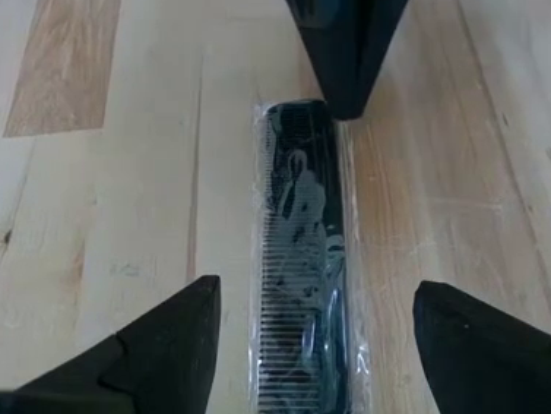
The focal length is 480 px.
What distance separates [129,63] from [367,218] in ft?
0.437

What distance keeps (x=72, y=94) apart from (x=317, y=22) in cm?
12.2

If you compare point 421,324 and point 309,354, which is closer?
point 421,324

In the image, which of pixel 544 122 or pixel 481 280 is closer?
pixel 481 280

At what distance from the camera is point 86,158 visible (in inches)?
7.88

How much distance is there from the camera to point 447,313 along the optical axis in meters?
0.087

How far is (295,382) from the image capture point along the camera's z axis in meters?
0.152

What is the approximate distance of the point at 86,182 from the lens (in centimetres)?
19.5

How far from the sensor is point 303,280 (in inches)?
6.57

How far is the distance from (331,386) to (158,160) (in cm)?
11.1

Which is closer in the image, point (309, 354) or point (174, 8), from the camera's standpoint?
point (309, 354)

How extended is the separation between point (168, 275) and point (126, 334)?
10.1cm

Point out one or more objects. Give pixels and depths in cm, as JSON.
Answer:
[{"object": "single dark comb", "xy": [303, 265], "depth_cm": 16.9}]

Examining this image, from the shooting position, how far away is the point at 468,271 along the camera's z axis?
0.538 feet

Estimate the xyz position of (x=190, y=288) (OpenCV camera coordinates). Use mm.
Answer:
(-17, 17, 96)

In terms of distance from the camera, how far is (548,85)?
0.195 meters

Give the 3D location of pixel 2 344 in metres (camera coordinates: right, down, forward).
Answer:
(-0.098, 0.049, 0.167)

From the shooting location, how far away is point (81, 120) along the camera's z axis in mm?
209
